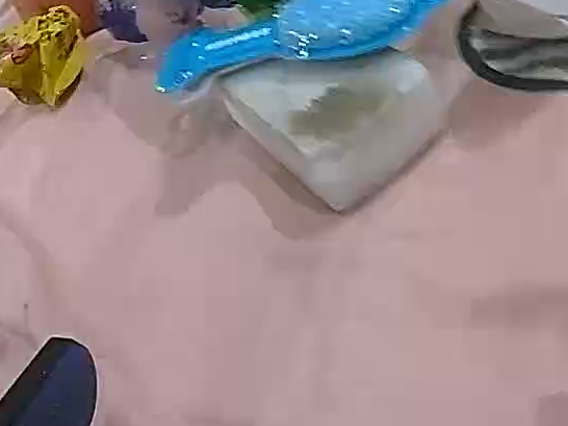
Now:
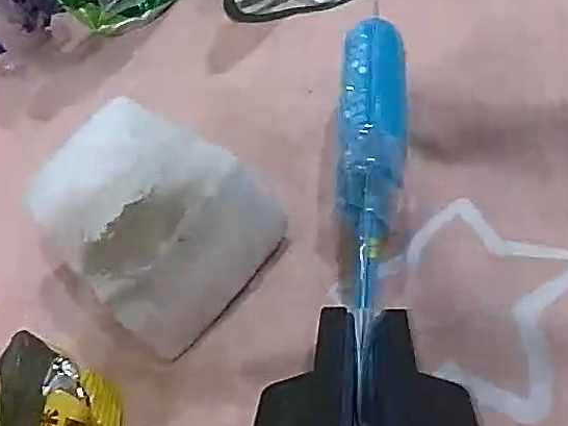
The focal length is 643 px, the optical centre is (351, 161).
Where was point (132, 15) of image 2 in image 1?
hidden
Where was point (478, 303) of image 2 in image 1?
out of view
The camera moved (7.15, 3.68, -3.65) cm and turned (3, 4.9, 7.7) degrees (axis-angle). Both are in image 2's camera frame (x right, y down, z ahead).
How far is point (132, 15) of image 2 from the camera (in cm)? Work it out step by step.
Match in image 1: hidden, so can't triangulate
Depth by eye ≈ 30.8 cm
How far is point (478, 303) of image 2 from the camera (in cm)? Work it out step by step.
Match in image 1: out of view, so can't triangulate
Depth by eye ≈ 12.8 cm
